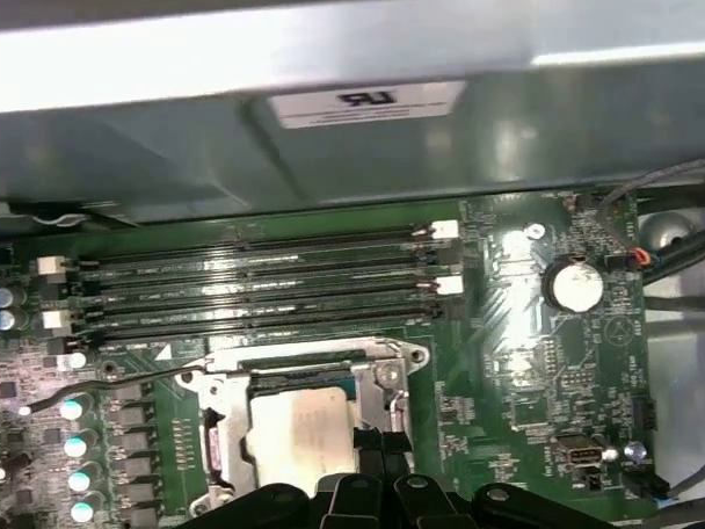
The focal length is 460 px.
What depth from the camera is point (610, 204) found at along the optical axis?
0.623 feet

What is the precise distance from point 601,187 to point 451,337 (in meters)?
0.09

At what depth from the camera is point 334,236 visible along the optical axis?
7.39 inches

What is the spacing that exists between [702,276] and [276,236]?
19.3 cm

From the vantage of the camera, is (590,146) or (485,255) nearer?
(590,146)

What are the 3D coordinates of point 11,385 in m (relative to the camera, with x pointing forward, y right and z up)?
(0.189, -0.143, -0.051)

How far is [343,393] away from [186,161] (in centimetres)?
11.2

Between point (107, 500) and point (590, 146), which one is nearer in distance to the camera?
point (590, 146)

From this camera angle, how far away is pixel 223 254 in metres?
0.19

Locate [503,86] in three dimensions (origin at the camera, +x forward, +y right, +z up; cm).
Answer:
(7.6, 2.5, 2.9)

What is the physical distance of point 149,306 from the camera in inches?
7.42

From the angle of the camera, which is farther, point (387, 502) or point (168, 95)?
point (387, 502)

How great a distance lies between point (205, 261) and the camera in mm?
189

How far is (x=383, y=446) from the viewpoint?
0.476ft

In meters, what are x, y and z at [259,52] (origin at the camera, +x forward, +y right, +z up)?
(0.065, -0.013, 0.030)

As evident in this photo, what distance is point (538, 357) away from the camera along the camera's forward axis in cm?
19.1

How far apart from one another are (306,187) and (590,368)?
0.462 ft

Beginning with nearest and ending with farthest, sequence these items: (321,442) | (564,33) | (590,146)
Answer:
(564,33), (590,146), (321,442)

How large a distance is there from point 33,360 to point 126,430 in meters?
0.05

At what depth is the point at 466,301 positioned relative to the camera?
0.19m

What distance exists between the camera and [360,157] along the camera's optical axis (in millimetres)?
115

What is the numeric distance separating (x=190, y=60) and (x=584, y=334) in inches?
7.23

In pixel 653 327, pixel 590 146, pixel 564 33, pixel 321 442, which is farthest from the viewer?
pixel 653 327
